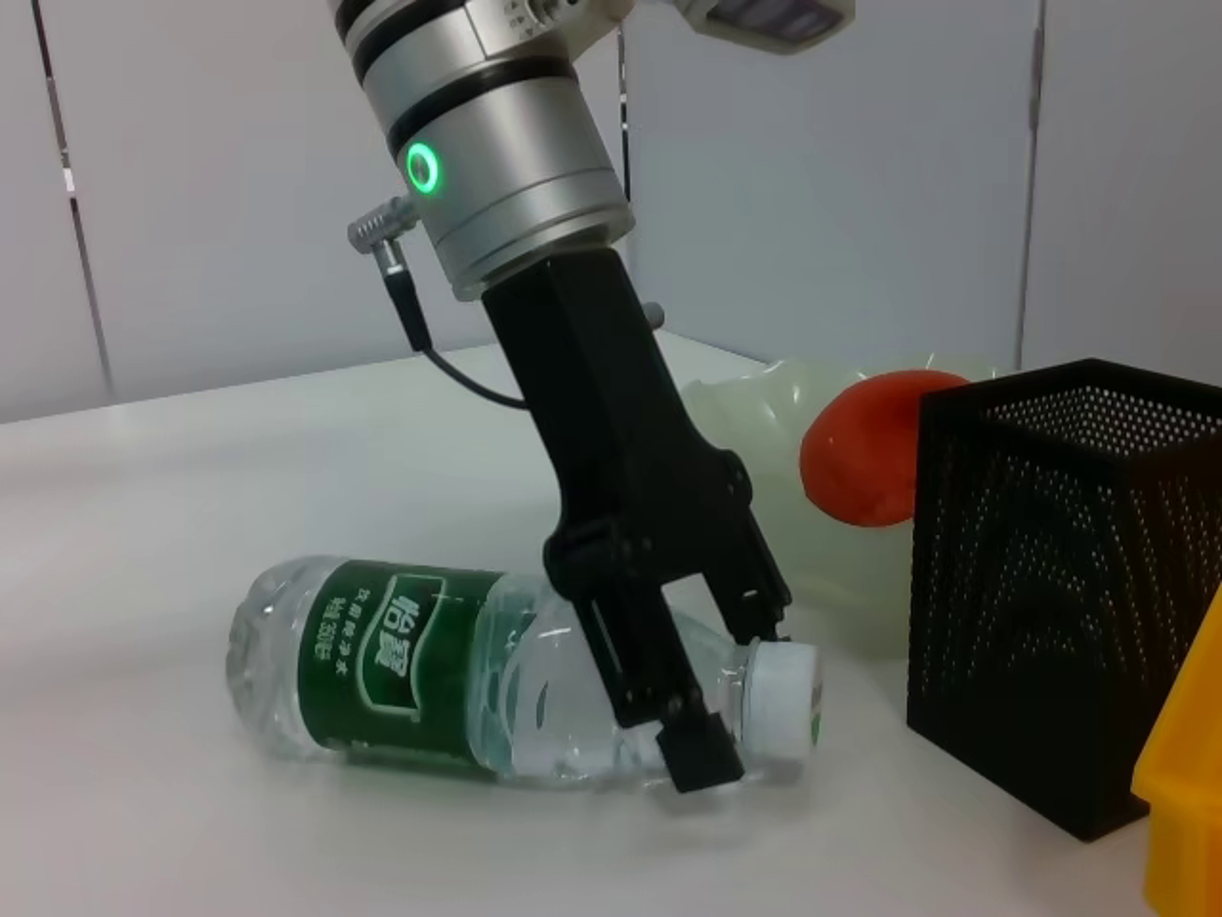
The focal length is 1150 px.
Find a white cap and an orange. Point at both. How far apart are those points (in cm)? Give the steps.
White cap: at (783, 696), depth ≈ 31.6 cm
Orange: at (871, 449), depth ≈ 49.0 cm
Offset across the image ≈ 9.2 cm
Depth offset = 49.0 − 31.6 = 17.4 cm
Straight-line distance = √(offset across the image² + depth offset²) = √(9.2² + 17.4²) = 19.7 cm
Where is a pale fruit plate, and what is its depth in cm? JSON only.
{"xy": [755, 411], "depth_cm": 56.8}
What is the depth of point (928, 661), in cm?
35.6
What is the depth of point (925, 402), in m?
0.333
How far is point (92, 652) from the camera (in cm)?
44.7
